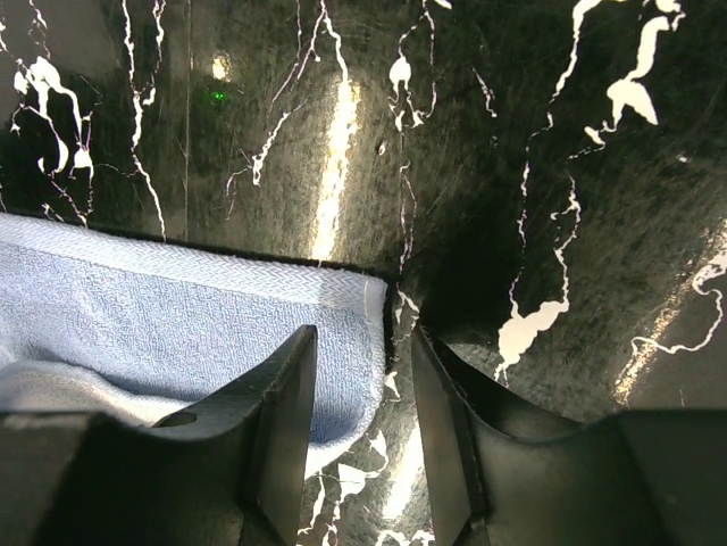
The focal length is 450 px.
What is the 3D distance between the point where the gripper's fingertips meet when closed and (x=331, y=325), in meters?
0.018

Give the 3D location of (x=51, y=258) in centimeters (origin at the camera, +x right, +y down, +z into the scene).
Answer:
(-14.3, -0.9, 19.9)

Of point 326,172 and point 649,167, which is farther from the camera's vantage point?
point 326,172

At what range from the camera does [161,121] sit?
0.152m

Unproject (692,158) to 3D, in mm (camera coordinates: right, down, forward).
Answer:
(77, -28, 105)

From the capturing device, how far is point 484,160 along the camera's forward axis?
0.398 ft

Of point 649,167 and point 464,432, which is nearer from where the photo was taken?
point 464,432

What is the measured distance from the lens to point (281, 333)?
0.173 metres

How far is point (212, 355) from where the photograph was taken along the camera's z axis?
191 millimetres

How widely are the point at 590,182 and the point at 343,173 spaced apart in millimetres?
69

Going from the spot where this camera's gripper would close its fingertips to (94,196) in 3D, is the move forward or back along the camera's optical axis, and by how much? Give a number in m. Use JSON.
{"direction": "forward", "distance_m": 0.028}

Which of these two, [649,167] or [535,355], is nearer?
[649,167]

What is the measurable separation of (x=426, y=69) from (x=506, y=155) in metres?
0.031

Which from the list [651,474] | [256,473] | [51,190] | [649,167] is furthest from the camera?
[51,190]

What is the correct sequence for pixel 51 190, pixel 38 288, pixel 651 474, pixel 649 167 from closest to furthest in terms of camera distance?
pixel 651 474
pixel 649 167
pixel 51 190
pixel 38 288

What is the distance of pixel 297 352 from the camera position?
0.117 m

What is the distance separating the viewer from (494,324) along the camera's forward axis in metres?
0.141

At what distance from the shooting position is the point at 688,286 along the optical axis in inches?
4.61

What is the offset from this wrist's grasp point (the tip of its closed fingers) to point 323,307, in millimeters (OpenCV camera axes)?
(-14, -9, 11)

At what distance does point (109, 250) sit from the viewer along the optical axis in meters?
0.186

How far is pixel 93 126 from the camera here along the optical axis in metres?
0.163

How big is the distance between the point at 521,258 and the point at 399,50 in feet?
0.219

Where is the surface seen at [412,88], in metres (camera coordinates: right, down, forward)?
(0.012, -0.051, 0.120)

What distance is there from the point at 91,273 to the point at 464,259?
0.533 feet

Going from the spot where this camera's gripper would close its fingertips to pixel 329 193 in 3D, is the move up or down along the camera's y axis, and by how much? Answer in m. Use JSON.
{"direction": "up", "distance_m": 0.046}

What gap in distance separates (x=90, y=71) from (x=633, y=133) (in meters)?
0.171
